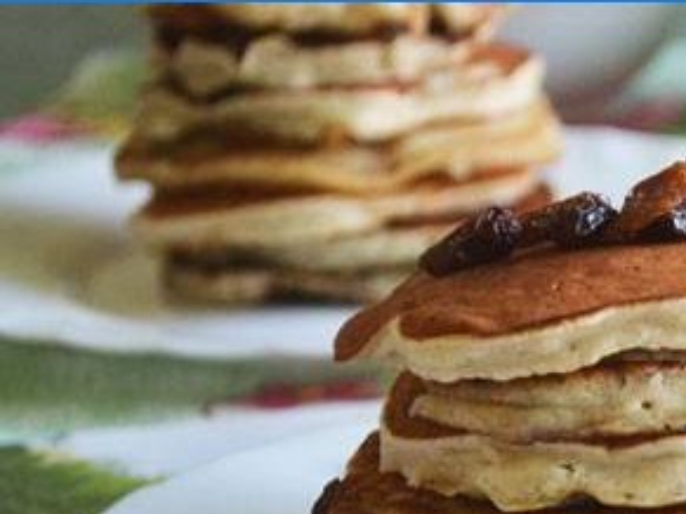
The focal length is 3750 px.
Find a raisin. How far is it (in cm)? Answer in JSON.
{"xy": [475, 241], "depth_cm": 57.4}
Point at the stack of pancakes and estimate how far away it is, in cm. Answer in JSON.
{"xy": [677, 484], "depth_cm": 54.6}
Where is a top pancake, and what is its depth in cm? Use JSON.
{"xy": [640, 300], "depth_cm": 54.0}
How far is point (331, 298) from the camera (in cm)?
80.9
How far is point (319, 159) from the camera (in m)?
0.80
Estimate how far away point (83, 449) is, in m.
0.72
